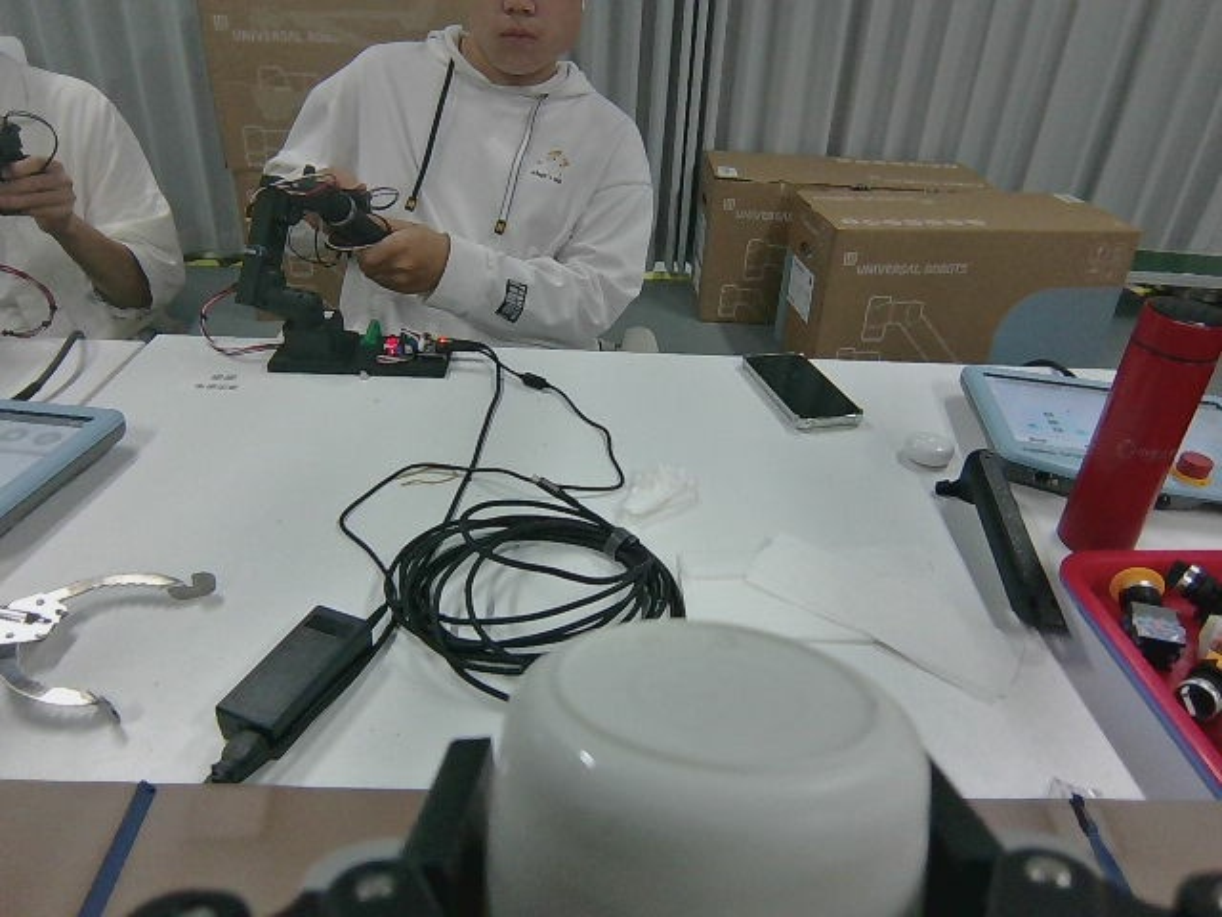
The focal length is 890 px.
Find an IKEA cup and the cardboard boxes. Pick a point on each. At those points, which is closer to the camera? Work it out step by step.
IKEA cup: pixel (705, 705), depth ≈ 11.9 cm
Cardboard boxes: pixel (957, 270), depth ≈ 253.8 cm
Comparison: 11.9 < 253.8
Answer: IKEA cup
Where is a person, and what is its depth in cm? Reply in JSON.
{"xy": [508, 190], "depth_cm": 129.8}
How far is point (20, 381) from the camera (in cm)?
95.0
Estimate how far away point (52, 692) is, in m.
0.577
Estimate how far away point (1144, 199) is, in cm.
330.6
